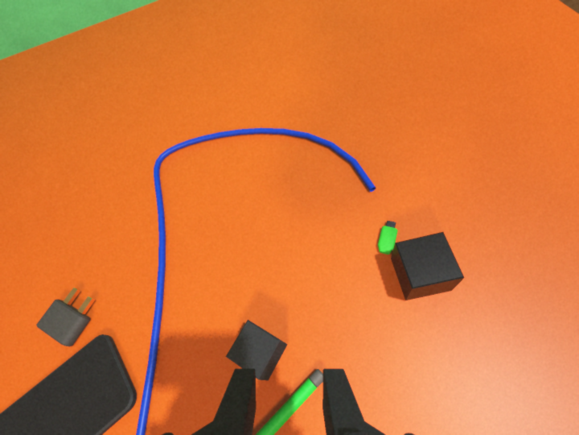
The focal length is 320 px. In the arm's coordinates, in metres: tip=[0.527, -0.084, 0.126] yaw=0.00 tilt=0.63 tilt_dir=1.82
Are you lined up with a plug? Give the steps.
Plug: at (388, 238)
Going straight down, the gripper lands at: (322, 388)
Gap right in the image ~ 0.065 m
Gap up in the image ~ 0.117 m
Image right, in the arm's axes = (cos(yaw), sin(yaw)) = (cos(0.00), sin(0.00)) = (1.000, 0.000)
Image up, in the arm's axes = (-sin(yaw), cos(yaw)) = (0.000, 1.000)
Move = gap right * image right + gap up * image up = 0.065 * (1.000, 0.000) + 0.117 * (0.000, 1.000) = (0.065, 0.117) m
Goal = tip + move = (0.527, -0.084) + (0.065, 0.117) = (0.592, 0.033) m
Length of the move = sqrt(0.065**2 + 0.117**2) = 0.134 m
Lined up (within 0.02 m)? 0.134 >= 0.02, so no
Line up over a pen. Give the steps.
Pen: at (292, 404)
Going straight down, the gripper lands at: (322, 388)
Gap right in the image ~ -0.022 m
Gap up in the image ~ -0.010 m
Image right, in the arm's axes = (cos(yaw), sin(yaw)) = (cos(0.00), sin(0.00)) = (1.000, 0.000)
Image up, in the arm's axes = (-sin(yaw), cos(yaw)) = (0.000, 1.000)
Move = gap right * image right + gap up * image up = -0.022 * (1.000, 0.000) + (-0.010) * (0.000, 1.000) = (-0.022, -0.010) m
Goal = tip + move = (0.527, -0.084) + (-0.022, -0.010) = (0.505, -0.094) m
Length of the move = sqrt((-0.022)**2 + (-0.010)**2) = 0.024 m
Already lined up (within 0.02 m)? 0.024 >= 0.02, so no
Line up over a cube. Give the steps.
Cube: at (256, 350)
Going straight down, the gripper lands at: (322, 388)
Gap right in the image ~ -0.044 m
Gap up in the image ~ 0.025 m
Image right, in the arm's axes = (cos(yaw), sin(yaw)) = (cos(0.00), sin(0.00)) = (1.000, 0.000)
Image up, in the arm's axes = (-sin(yaw), cos(yaw)) = (0.000, 1.000)
Move = gap right * image right + gap up * image up = -0.044 * (1.000, 0.000) + 0.025 * (0.000, 1.000) = (-0.044, 0.025) m
Goal = tip + move = (0.527, -0.084) + (-0.044, 0.025) = (0.483, -0.059) m
Length of the move = sqrt((-0.044)**2 + 0.025**2) = 0.051 m
Already lined up (within 0.02 m)? 0.051 >= 0.02, so no
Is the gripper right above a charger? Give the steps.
Charger: at (66, 319)
Going straight down, the gripper lands at: (322, 388)
Gap right in the image ~ -0.235 m
Gap up in the image ~ 0.057 m
Image right, in the arm's axes = (cos(yaw), sin(yaw)) = (cos(0.00), sin(0.00)) = (1.000, 0.000)
Image up, in the arm's axes = (-sin(yaw), cos(yaw)) = (0.000, 1.000)
Move = gap right * image right + gap up * image up = -0.235 * (1.000, 0.000) + 0.057 * (0.000, 1.000) = (-0.235, 0.057) m
Goal = tip + move = (0.527, -0.084) + (-0.235, 0.057) = (0.292, -0.027) m
Length of the move = sqrt((-0.235)**2 + 0.057**2) = 0.242 m
Lined up (within 0.02 m)? 0.242 >= 0.02, so no
